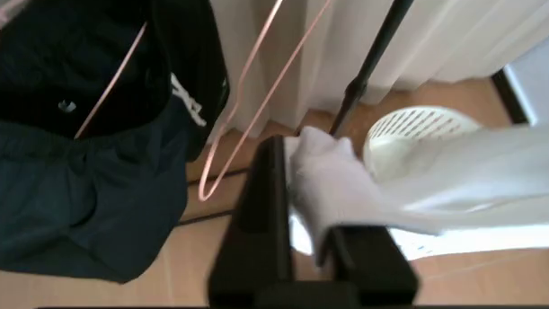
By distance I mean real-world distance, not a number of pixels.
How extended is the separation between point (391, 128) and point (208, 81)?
92.4 cm

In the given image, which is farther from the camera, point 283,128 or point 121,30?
point 283,128

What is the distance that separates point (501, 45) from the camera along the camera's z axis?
3.671 ft

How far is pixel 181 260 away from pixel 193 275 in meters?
0.084

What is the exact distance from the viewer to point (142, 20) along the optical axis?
1.151 feet

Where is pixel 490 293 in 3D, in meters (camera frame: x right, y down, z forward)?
(0.889, 0.573, 1.195)

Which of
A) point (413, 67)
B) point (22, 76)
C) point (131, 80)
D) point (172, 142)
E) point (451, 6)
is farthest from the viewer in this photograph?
point (413, 67)

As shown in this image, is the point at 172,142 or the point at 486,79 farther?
the point at 486,79

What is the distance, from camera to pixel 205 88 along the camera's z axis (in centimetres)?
52.3

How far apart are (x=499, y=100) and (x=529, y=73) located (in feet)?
0.634

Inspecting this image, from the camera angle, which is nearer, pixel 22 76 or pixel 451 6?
pixel 22 76

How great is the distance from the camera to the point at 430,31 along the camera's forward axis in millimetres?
908

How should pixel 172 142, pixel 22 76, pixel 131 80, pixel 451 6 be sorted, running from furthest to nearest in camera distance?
pixel 451 6, pixel 172 142, pixel 131 80, pixel 22 76

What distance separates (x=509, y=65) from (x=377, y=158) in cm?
71.2

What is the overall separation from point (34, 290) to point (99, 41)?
1.465 m

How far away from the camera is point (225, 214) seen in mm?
1289

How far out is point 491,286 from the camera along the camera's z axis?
1.201 m

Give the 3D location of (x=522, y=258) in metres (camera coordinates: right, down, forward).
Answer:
(1.050, 0.440, 1.230)

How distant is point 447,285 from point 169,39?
1.374 meters

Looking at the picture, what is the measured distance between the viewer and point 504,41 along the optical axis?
1.098 meters

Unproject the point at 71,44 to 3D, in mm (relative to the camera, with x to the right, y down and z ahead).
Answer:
(-220, -119, 313)

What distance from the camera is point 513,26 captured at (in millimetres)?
998

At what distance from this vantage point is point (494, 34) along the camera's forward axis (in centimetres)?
103.1
